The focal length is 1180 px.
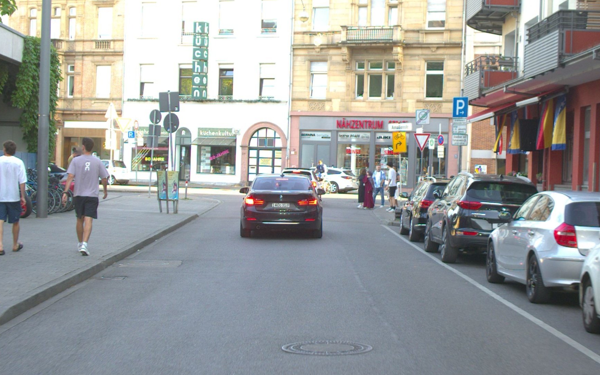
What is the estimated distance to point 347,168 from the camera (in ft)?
216

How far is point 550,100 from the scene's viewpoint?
103ft

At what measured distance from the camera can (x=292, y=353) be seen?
33.2 ft

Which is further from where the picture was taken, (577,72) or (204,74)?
(204,74)

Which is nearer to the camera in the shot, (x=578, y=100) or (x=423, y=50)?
(x=578, y=100)

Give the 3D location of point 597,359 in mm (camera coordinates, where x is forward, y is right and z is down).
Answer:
(10393, 2621, 1505)

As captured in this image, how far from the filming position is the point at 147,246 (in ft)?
72.2

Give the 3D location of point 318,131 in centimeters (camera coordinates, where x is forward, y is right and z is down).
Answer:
(7098, 110, -333)

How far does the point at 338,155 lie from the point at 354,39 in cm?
698

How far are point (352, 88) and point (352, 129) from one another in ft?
7.86

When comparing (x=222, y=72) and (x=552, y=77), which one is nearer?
(x=552, y=77)

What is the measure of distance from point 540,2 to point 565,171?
238 inches

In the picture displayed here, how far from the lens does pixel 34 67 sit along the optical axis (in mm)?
34598

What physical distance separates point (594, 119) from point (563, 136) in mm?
2869

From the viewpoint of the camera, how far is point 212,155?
74.1 metres

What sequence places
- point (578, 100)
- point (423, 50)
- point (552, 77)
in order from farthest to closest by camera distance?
1. point (423, 50)
2. point (578, 100)
3. point (552, 77)

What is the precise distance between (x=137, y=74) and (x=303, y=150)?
12.7 meters

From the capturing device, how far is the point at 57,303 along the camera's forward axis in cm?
1370

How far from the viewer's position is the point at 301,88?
71228 mm

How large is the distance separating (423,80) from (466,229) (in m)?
48.4

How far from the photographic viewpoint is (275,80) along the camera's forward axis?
74.8 meters

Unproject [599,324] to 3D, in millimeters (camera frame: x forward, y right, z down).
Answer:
(11779, 2995, 1364)

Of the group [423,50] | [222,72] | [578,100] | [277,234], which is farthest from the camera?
[222,72]
